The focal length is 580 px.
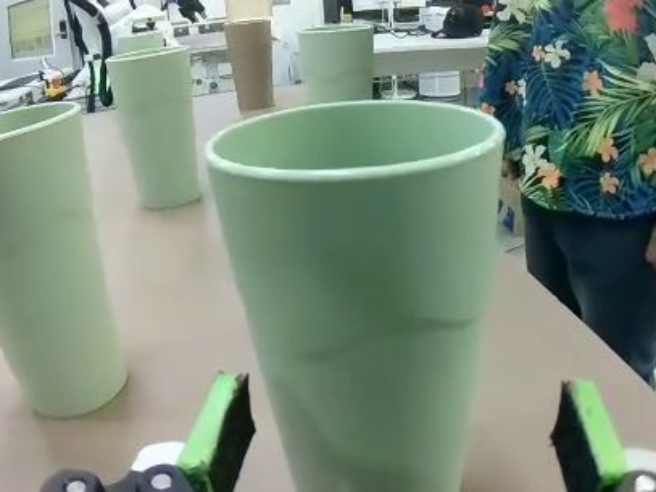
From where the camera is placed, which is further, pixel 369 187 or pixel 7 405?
pixel 7 405

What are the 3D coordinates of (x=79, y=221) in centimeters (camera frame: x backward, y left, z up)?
(-27.1, 12.3, 1.1)

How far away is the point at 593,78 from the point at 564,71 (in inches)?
1.50

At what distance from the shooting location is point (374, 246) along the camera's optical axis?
141 millimetres

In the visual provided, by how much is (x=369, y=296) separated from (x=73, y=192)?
0.18m

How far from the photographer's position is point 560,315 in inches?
13.68

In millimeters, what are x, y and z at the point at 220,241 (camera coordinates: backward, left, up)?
(-507, 95, 4)

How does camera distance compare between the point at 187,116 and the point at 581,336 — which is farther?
the point at 187,116

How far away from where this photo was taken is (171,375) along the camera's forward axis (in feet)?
1.09

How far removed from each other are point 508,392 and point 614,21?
18.71 inches

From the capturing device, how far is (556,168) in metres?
0.67

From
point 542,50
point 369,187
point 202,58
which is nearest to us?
point 369,187

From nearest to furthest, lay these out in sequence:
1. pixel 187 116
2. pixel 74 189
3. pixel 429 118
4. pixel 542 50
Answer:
pixel 429 118
pixel 74 189
pixel 187 116
pixel 542 50

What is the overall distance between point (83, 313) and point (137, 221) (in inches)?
11.81

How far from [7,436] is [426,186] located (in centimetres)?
28.1

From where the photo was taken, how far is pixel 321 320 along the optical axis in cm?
15.3

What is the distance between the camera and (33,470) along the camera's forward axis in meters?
0.26

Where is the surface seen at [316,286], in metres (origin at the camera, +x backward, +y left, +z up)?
(-0.148, 0.003, -0.010)

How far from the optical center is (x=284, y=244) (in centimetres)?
14.5

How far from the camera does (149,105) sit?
54.2 cm

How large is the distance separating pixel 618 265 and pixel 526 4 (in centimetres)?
36.8

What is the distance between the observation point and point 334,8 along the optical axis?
6.10 m

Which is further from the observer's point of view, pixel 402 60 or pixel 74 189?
pixel 402 60
